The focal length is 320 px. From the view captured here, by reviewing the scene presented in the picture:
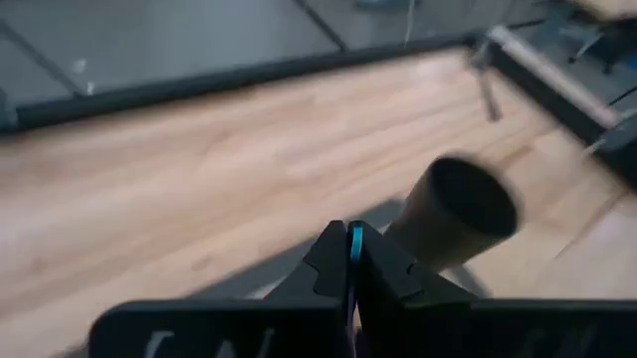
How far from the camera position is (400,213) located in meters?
0.280

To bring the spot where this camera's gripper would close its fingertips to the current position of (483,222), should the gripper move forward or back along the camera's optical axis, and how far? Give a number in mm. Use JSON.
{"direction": "forward", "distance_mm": 158}

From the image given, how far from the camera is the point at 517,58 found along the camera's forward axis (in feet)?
2.242

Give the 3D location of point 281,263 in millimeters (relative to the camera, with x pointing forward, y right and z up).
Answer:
(309, -38, -78)

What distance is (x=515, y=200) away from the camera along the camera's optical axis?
24.8 centimetres

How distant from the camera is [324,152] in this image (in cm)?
40.7

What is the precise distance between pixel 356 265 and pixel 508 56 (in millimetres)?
762

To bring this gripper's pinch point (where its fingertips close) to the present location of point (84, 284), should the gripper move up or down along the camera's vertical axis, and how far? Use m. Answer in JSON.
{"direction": "down", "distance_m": 0.064}

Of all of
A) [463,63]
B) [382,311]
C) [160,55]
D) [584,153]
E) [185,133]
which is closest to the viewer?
[382,311]

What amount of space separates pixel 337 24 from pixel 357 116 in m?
2.305

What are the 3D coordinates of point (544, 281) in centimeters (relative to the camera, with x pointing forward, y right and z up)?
(37.5, 26.3, -11.8)

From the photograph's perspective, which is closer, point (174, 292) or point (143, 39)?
point (174, 292)

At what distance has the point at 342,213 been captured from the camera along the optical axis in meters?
0.360

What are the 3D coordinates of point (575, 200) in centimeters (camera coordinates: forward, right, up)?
(47.8, 38.2, -2.8)

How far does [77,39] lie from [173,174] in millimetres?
1874

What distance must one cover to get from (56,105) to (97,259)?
6.92 inches

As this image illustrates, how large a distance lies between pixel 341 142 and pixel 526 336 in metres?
0.394

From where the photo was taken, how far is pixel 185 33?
1.926m

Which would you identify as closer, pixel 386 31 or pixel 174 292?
pixel 174 292

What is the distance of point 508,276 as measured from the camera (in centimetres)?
36.7

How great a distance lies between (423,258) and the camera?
262 mm

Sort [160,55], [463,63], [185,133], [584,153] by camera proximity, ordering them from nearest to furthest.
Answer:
[185,133] < [584,153] < [463,63] < [160,55]

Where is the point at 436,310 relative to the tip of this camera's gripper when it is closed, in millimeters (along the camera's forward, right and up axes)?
(-65, 6, 1)

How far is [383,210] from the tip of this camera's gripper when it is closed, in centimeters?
27.5

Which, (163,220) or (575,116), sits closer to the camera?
(163,220)

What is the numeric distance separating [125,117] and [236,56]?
174.3 cm

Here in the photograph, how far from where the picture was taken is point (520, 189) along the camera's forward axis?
0.461 m
